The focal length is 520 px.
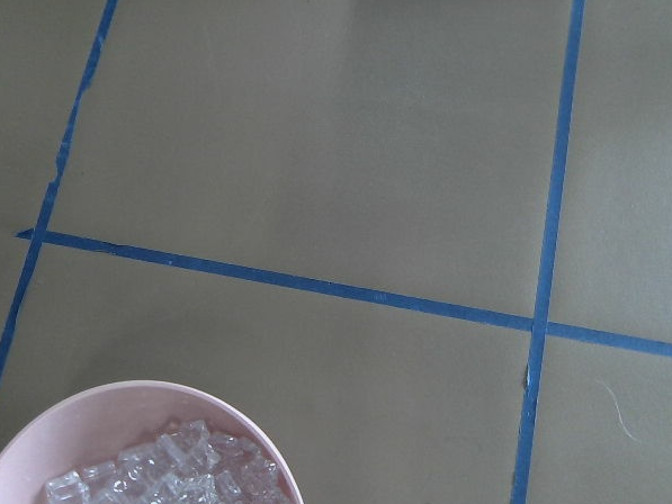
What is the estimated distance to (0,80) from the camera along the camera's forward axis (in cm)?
45.2

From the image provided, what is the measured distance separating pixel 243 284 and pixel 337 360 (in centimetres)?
9.4

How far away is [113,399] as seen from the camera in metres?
0.316

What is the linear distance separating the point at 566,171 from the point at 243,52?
285 mm

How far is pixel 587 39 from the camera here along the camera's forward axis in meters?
0.431

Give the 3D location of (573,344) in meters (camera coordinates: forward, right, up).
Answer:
(0.387, 0.176, -0.069)

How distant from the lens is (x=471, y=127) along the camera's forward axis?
0.422m

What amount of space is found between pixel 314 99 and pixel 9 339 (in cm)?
31.0

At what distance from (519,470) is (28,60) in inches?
20.58

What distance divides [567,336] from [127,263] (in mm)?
344

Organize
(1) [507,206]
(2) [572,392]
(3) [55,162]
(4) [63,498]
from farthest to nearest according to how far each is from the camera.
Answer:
1. (3) [55,162]
2. (1) [507,206]
3. (2) [572,392]
4. (4) [63,498]

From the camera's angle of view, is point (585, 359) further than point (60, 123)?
No

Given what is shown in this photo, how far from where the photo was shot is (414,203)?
413 mm

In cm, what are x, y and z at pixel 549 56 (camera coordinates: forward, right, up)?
(42.9, 17.7, 16.2)

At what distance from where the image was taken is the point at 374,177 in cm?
41.8

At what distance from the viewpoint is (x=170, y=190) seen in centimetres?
42.5

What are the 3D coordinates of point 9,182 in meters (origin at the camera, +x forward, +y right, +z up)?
(0.434, -0.273, 0.058)

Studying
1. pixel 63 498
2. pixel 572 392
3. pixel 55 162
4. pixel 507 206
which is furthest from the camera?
pixel 55 162

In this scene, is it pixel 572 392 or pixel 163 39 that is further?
pixel 163 39

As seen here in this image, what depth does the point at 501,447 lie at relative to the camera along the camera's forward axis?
377mm

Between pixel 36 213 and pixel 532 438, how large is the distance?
42.6 cm

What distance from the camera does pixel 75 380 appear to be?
401 mm
